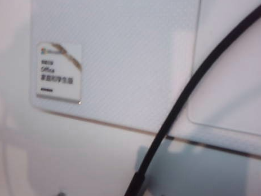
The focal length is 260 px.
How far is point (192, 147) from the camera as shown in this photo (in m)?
0.118

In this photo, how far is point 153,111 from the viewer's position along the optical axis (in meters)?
0.119

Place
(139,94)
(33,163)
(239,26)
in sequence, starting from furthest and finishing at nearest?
(33,163), (139,94), (239,26)

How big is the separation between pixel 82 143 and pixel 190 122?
0.215ft

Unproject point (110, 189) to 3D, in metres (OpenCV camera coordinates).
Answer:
(-0.011, 0.050, 0.141)

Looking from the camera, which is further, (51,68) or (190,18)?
(51,68)

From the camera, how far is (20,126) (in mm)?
168

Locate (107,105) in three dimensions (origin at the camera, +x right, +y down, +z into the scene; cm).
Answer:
(-1.1, 0.4, 12.9)

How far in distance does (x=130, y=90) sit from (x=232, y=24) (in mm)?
53

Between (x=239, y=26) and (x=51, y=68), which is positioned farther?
(x=51, y=68)

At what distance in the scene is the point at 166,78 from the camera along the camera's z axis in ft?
0.375

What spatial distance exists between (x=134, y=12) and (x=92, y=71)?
3.6cm

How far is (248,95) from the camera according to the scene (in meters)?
0.100

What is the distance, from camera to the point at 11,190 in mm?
178

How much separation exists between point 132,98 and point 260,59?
0.057m

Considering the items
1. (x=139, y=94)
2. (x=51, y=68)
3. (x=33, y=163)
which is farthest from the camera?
(x=33, y=163)

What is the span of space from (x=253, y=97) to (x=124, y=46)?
6.1cm

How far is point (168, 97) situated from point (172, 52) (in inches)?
0.77

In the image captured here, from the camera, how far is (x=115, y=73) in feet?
0.412

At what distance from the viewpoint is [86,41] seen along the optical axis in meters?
0.131

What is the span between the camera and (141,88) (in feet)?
0.394

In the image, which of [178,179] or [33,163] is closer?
[178,179]

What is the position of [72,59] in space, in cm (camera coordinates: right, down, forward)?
(-3.1, -2.0, 13.6)
